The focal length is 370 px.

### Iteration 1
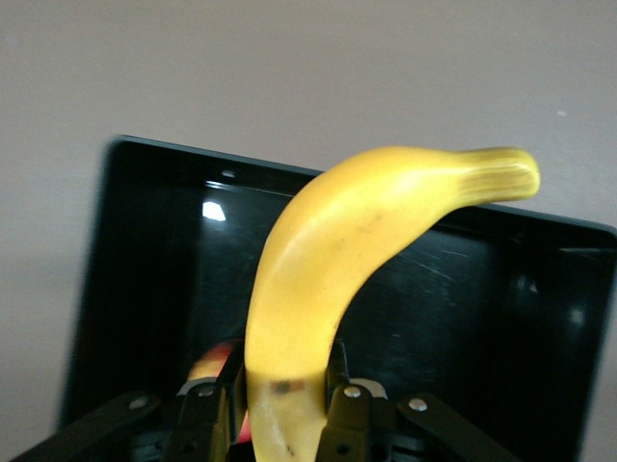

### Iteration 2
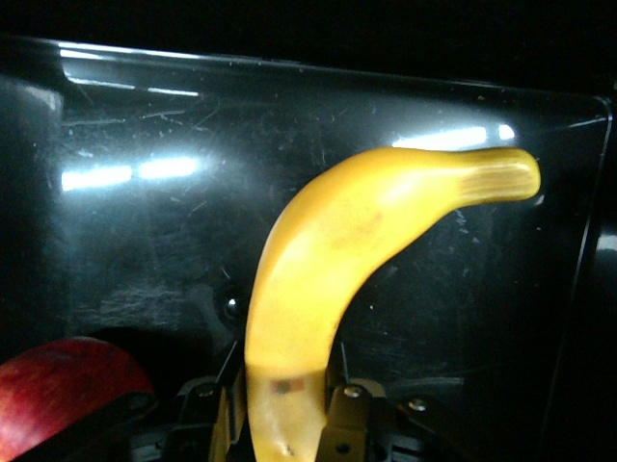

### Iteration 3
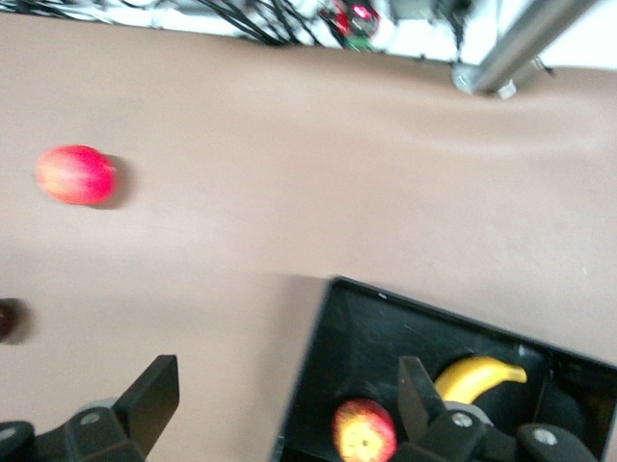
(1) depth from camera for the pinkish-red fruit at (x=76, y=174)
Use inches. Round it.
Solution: 17 in
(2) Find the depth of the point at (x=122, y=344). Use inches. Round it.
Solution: 19 in
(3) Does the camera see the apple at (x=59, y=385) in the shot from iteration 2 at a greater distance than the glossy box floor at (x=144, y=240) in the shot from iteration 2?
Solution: no
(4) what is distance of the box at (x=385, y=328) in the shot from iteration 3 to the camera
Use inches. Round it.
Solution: 19 in
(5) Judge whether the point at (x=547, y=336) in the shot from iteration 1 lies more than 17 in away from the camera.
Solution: no
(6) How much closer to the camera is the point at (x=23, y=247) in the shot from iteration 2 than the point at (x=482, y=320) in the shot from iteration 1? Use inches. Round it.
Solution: 6 in
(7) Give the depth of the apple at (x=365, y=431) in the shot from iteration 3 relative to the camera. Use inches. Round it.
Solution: 16 in
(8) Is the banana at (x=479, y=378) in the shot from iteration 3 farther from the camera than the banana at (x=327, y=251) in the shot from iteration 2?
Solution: yes
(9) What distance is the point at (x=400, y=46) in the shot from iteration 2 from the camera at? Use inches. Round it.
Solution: 5 in
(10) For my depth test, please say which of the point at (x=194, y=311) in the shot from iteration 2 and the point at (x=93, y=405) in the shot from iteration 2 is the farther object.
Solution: the point at (x=194, y=311) in the shot from iteration 2
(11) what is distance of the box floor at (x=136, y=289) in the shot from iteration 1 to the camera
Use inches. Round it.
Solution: 11 in
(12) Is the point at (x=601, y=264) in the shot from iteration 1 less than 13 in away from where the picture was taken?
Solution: yes
